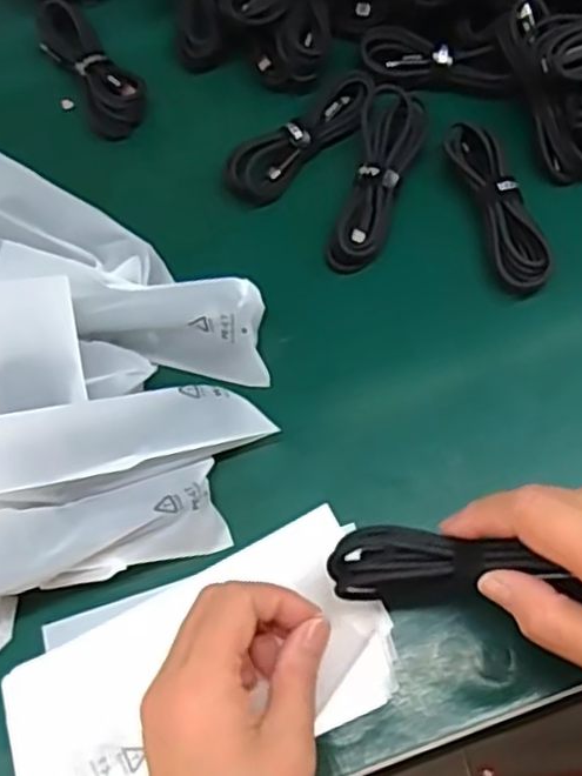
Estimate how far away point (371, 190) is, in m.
0.447
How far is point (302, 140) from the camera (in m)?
0.463
